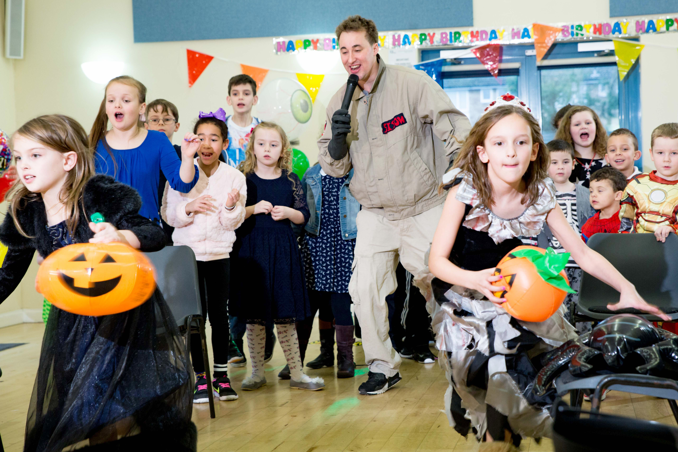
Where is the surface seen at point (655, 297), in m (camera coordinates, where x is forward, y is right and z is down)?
(2.52, 1.33, 0.30)

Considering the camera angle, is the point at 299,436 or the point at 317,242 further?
the point at 317,242

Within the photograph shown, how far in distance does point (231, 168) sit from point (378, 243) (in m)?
0.85

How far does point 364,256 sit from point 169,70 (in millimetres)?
3469

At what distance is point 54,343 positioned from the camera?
63.9 inches

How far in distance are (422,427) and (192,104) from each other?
405 centimetres

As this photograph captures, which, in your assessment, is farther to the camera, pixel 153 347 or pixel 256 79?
pixel 256 79

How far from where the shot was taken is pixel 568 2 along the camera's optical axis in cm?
502

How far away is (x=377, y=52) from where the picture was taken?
2965mm

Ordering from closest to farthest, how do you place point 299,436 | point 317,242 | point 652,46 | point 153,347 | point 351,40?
point 153,347, point 299,436, point 351,40, point 317,242, point 652,46

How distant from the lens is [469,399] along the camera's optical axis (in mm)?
1688

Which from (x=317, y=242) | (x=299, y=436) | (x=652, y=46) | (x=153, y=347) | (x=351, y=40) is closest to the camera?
(x=153, y=347)

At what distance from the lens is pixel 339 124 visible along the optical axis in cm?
279

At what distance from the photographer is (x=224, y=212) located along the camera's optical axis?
2.92m

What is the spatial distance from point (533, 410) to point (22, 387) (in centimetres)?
281

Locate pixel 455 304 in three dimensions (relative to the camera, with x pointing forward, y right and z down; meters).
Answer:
(1.76, 0.34, 0.23)

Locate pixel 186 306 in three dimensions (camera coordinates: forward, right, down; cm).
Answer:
(252, -64, 34)

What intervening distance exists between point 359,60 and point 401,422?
166 centimetres

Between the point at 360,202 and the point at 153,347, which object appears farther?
the point at 360,202

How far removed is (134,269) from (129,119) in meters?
1.25

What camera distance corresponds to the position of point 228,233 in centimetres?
296

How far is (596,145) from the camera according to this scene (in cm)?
388

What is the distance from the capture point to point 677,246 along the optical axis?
8.22ft
